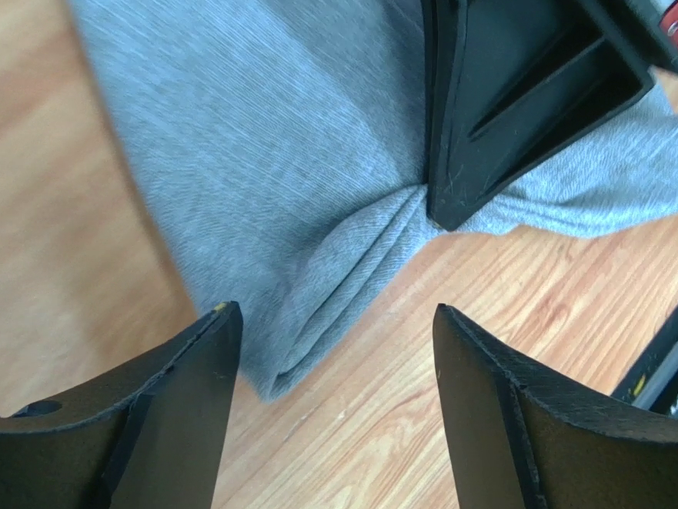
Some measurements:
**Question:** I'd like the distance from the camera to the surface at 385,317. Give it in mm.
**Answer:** 203 millimeters

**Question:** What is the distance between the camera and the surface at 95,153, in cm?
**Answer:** 16.1 centimeters

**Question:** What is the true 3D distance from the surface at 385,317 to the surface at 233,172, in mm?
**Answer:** 83 millimeters

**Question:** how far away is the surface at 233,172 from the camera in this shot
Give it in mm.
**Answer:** 173 millimeters

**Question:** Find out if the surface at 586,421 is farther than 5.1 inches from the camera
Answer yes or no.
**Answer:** no

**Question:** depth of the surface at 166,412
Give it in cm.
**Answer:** 8.6 centimeters

